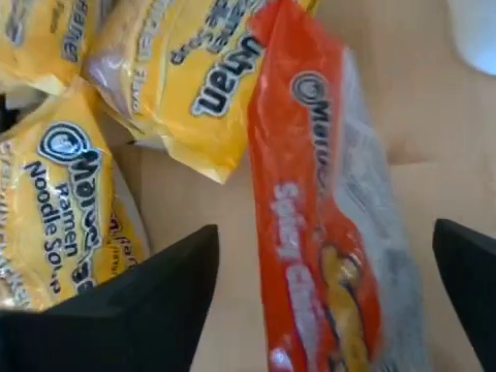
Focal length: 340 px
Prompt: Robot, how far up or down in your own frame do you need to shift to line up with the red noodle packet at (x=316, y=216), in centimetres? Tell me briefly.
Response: 2.1 cm up in the tool frame.

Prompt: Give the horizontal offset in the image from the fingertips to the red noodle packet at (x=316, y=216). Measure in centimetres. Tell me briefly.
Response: 0.4 cm left or so.

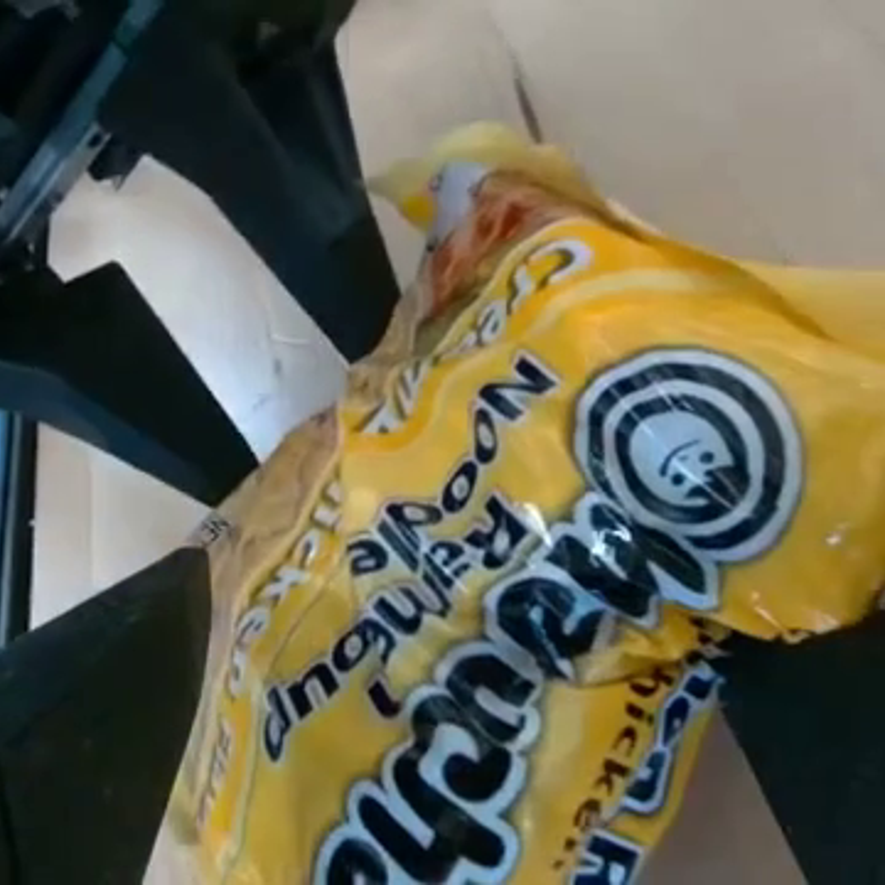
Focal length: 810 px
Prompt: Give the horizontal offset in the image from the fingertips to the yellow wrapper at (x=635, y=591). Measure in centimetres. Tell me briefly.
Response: 1.5 cm right or so.

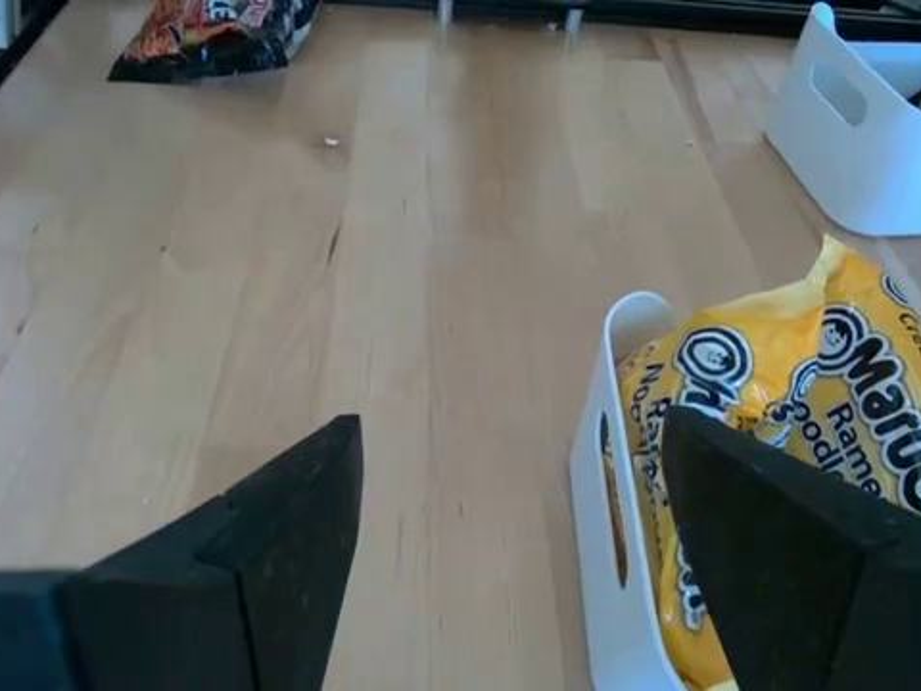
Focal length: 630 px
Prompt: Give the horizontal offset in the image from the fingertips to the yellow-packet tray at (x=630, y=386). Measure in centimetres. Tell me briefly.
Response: 4.7 cm right or so.

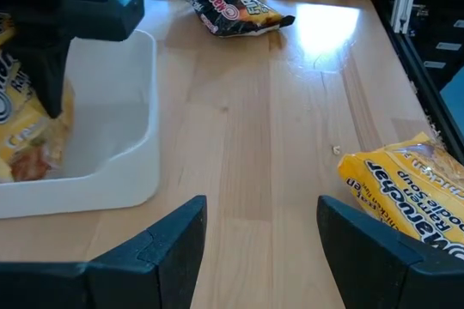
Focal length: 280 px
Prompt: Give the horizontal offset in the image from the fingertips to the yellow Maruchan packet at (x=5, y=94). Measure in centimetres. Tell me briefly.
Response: 16.2 cm left or so.

